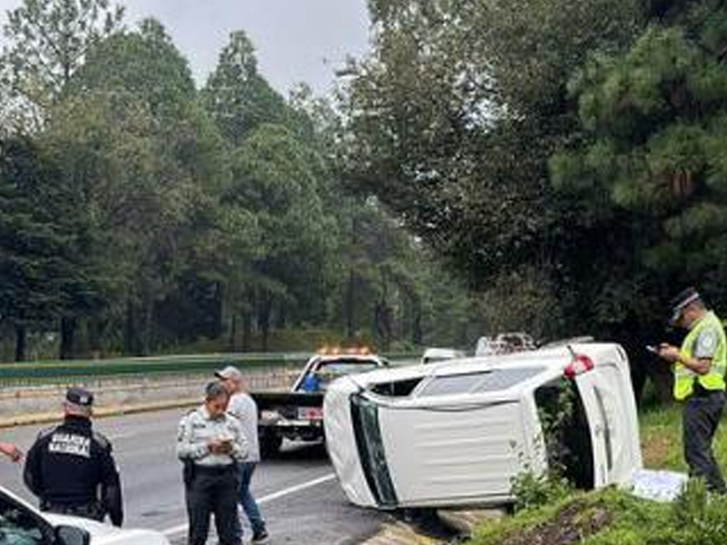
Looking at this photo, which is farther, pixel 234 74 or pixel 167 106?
pixel 234 74

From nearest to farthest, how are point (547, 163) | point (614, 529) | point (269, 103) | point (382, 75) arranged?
point (614, 529), point (547, 163), point (382, 75), point (269, 103)

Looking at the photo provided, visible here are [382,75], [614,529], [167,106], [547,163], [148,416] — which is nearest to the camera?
[614,529]

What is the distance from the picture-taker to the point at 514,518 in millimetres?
8093

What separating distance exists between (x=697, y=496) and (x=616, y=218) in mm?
15312

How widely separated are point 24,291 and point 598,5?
110 feet

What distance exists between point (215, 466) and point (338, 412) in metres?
2.62

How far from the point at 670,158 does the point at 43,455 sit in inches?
459

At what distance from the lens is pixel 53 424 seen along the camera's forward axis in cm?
2571

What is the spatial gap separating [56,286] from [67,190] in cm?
456

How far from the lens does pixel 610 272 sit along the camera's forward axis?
2255cm

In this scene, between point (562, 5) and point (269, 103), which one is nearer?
point (562, 5)

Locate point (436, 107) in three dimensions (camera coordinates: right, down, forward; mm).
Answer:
(1428, -3256, 24125)

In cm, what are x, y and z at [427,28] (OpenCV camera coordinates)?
(136, -519, 2602)

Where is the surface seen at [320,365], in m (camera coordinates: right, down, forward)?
(-0.70, 1.54, 20.27)

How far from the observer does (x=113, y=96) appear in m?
59.9

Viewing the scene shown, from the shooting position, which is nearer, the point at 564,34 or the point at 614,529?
the point at 614,529

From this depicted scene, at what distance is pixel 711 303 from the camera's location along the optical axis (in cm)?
2204

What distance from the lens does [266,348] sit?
75881mm

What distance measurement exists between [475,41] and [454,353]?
6.29 metres

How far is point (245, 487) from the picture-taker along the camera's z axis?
10.3m

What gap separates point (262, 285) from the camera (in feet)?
225

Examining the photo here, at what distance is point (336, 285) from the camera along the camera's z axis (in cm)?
7567
